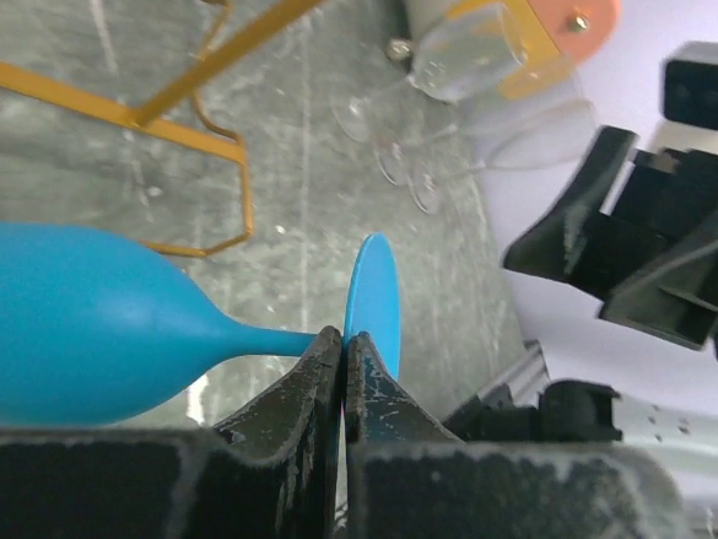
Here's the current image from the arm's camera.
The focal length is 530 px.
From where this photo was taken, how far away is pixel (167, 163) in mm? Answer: Around 352 millimeters.
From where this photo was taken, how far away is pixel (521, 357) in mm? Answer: Around 787 millimeters.
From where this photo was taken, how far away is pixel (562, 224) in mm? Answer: Around 297 millimeters.
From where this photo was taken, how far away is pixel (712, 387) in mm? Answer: Around 730 millimeters.
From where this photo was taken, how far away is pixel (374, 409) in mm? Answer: Around 86 millimeters.
